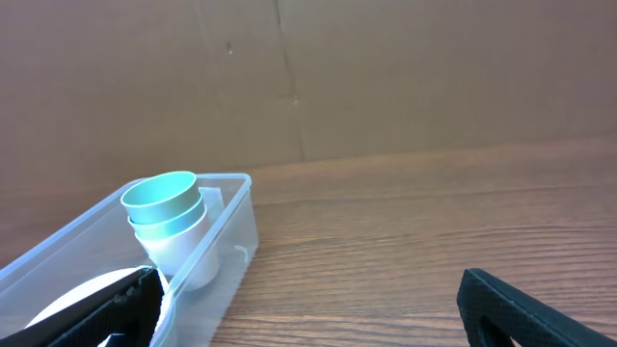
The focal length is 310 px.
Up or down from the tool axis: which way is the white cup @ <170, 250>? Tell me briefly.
Go down.
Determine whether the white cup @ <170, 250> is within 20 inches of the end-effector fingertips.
Yes.
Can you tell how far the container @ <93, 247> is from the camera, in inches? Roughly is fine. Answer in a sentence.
From where the picture was taken, the container @ <93, 247> is about 14 inches away.
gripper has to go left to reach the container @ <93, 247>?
Yes.
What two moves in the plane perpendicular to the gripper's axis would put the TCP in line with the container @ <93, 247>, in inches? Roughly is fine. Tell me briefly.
You'd move 10 inches to the left and 6 inches down.
